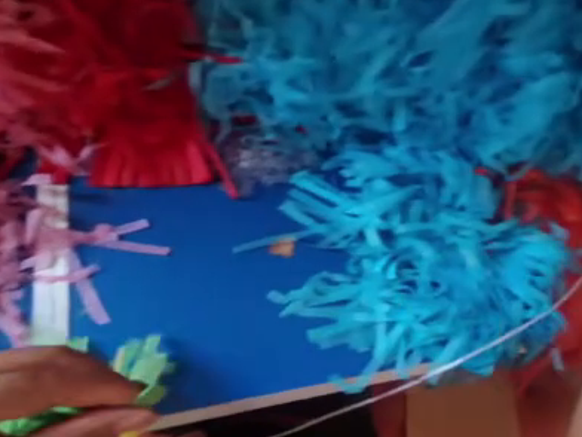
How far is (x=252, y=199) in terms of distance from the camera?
43.9 centimetres

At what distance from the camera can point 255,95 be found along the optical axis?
0.439 m

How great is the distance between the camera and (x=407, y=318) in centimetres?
39.1

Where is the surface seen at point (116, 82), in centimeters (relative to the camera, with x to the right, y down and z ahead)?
(-14.2, -15.1, 41.7)

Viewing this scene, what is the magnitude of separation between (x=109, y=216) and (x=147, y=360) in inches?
6.32

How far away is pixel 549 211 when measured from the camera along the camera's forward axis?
453mm

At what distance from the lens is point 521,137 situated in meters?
0.385

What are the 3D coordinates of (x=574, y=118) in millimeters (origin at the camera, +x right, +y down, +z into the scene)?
(256, -120, 389)

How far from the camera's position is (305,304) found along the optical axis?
0.400 m

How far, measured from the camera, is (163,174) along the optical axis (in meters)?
0.438

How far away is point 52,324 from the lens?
37.1cm

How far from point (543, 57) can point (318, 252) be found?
0.284 metres

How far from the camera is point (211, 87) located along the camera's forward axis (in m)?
0.435

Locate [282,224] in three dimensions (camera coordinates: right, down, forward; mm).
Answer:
(-6, 7, 434)
